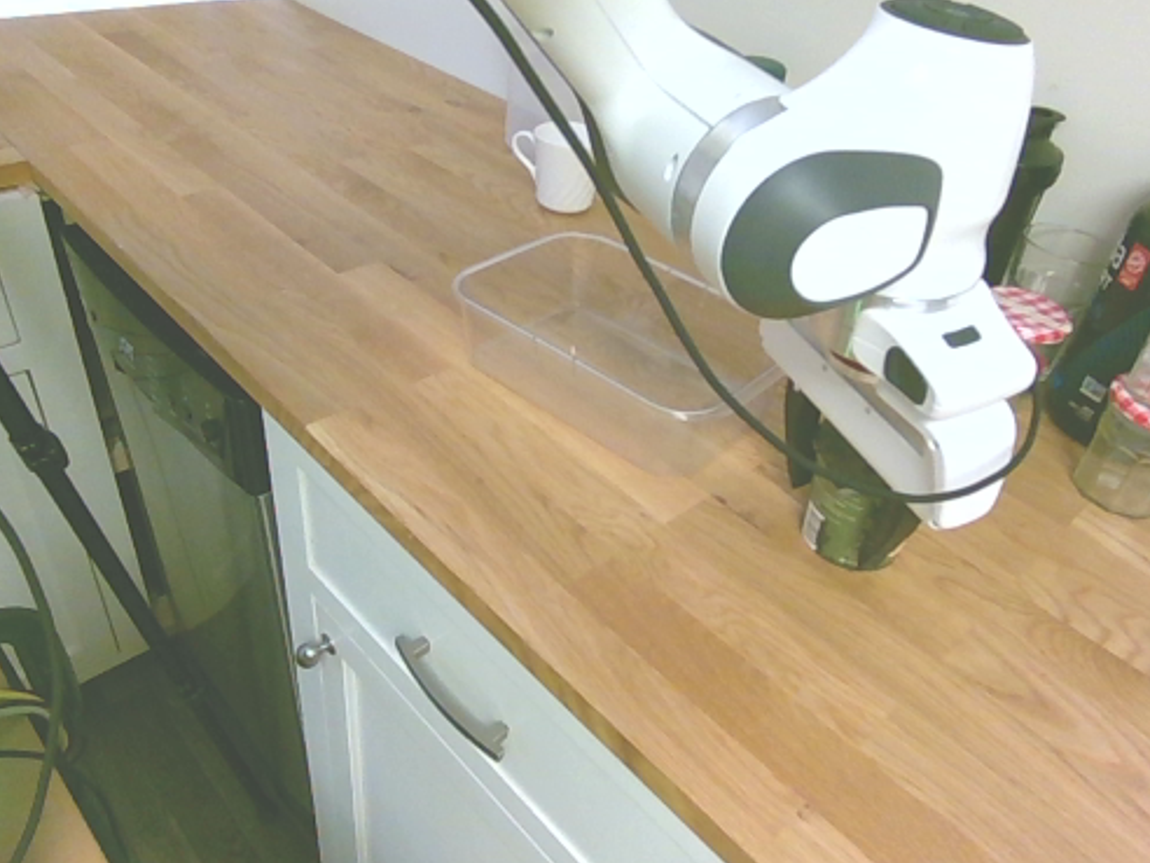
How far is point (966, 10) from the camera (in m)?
0.404
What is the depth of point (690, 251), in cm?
43.6
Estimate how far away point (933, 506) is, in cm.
50.3
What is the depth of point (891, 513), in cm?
55.8
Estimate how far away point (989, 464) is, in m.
0.482
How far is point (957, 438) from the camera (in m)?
0.469
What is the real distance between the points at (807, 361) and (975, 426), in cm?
13.7
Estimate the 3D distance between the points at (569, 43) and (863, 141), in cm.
14.2
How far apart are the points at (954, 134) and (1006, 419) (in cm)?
15.5
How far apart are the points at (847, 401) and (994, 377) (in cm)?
10.8
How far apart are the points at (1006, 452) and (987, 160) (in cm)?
15.5
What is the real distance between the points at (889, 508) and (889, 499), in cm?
0.7
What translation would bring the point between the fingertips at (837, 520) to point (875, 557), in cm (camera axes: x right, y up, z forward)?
0.9, -1.9, -5.0
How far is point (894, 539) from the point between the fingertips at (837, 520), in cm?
6.6
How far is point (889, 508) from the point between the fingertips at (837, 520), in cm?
8.7
